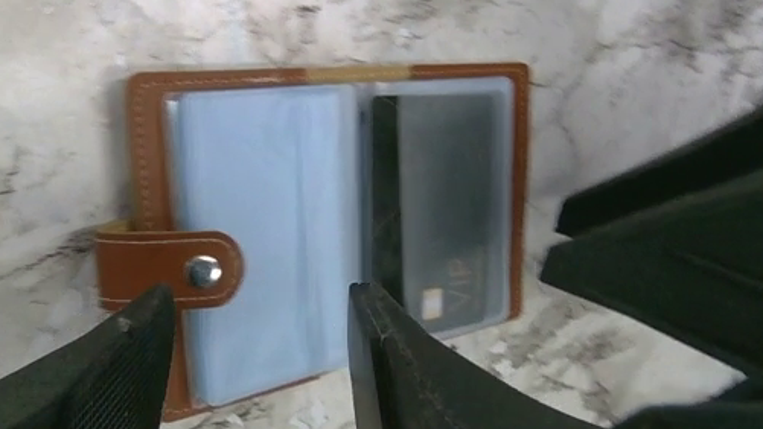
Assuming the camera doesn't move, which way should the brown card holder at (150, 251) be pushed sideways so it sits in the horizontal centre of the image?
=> Right.
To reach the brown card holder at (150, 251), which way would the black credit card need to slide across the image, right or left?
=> Left.
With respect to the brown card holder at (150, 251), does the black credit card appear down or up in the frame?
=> Up.
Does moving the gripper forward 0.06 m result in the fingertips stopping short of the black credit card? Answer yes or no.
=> Yes.
